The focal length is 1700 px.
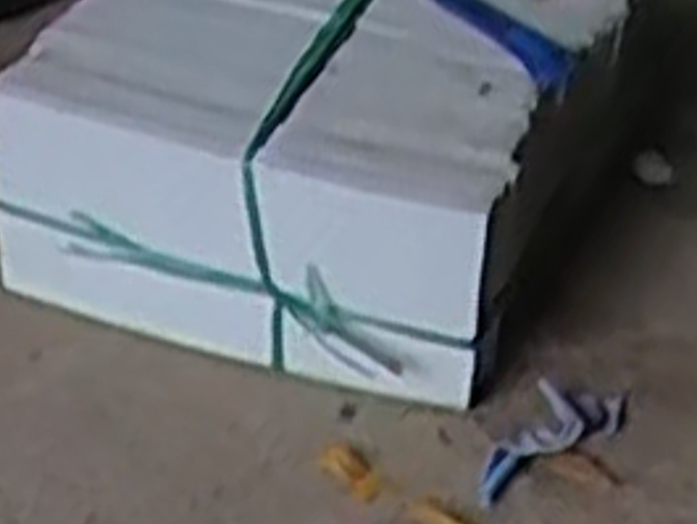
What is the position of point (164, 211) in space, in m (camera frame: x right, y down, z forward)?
(-0.094, -0.026, 0.890)

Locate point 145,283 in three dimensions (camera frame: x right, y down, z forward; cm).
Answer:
(-10.7, 1.1, 91.7)

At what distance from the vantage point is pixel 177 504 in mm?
832

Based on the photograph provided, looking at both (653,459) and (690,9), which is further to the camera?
(690,9)

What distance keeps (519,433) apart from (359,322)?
0.103 m

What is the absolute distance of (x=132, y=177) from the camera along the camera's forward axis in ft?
2.914

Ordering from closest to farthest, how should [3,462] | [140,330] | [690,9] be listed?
[3,462] < [140,330] < [690,9]

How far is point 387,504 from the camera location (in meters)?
0.848

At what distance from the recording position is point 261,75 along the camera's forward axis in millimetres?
929

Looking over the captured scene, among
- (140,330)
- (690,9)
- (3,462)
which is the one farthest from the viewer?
(690,9)

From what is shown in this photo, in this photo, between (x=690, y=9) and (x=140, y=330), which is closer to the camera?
(x=140, y=330)

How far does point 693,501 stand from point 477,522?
11.4 cm

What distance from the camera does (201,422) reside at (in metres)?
0.881

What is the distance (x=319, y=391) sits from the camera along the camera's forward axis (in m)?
0.912

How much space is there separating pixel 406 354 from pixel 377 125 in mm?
120

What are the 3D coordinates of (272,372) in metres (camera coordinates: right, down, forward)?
(-0.040, 0.059, 0.918)

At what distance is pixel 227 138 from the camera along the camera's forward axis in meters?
0.869

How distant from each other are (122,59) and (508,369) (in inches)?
10.54

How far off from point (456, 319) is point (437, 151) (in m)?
0.086

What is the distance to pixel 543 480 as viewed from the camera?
85.7cm

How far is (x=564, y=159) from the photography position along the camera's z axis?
98.6cm

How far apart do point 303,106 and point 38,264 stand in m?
0.169

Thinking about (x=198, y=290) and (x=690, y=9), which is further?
(x=690, y=9)
